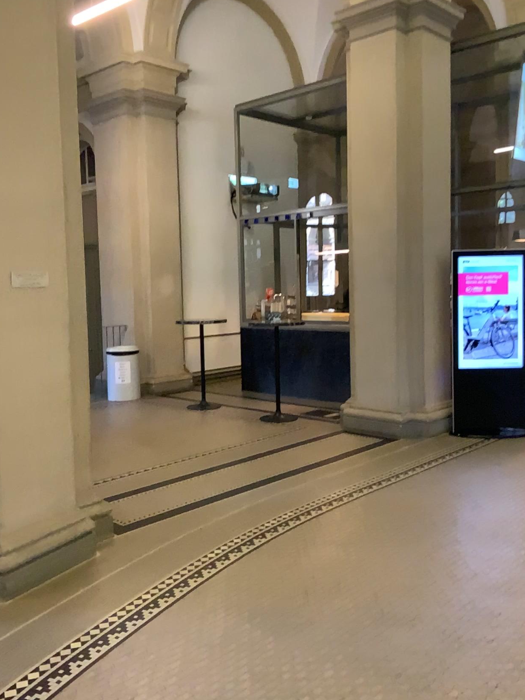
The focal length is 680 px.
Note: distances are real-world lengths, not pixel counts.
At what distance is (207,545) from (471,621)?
5.16ft

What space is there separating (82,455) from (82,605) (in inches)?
36.8

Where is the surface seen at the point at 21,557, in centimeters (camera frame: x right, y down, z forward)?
(-121, 105, 348)

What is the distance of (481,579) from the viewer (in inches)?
137

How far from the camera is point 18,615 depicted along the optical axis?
10.6ft

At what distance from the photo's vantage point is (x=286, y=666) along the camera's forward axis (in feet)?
9.03

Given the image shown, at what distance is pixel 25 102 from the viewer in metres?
3.51

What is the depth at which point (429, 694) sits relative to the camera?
2.55m

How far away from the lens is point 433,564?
3.67 m

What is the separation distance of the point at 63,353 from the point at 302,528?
180cm

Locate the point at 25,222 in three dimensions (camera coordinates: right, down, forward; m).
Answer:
(-1.24, -0.67, 3.54)

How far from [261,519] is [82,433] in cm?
130

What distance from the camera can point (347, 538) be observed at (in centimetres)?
406

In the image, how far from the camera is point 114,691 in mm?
2609

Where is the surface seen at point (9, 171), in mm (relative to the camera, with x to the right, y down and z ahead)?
(-1298, -912, 3446)

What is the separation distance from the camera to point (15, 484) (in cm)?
356

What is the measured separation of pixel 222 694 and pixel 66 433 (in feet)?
5.77
